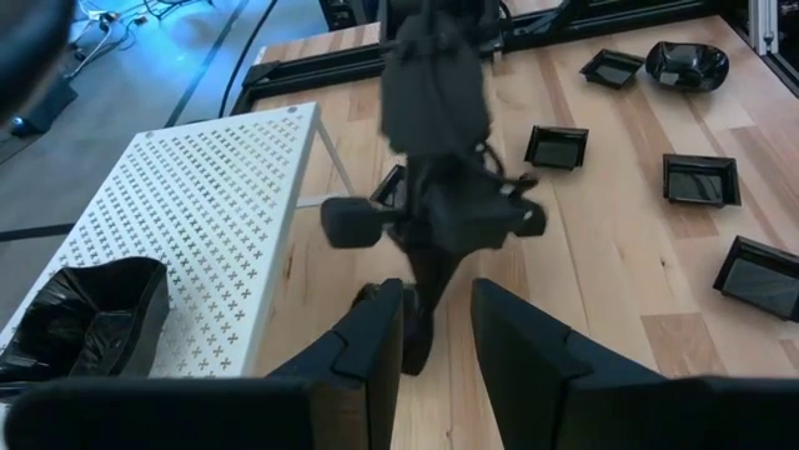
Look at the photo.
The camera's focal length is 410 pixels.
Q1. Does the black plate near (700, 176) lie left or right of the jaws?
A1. Going by the photo, right.

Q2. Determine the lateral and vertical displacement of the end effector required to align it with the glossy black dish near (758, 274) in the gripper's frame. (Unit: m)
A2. Shift 0.288 m right and 0.095 m down.

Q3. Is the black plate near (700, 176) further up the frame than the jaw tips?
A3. Yes.

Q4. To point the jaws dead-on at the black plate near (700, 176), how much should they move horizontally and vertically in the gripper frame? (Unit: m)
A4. Move the gripper 0.289 m right and 0.033 m down.

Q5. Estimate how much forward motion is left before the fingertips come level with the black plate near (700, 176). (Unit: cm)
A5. Approx. 30.1 cm.

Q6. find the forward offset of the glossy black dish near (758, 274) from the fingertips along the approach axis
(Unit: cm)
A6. 20.7 cm forward.

